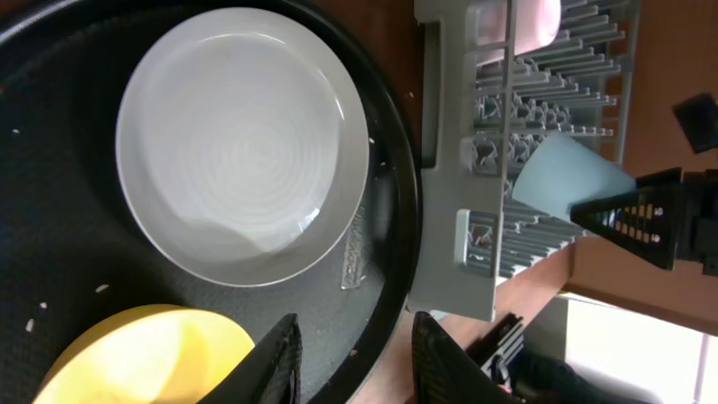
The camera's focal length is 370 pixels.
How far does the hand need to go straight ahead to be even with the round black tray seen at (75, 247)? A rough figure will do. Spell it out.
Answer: ten centimetres
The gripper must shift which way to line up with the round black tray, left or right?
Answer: left
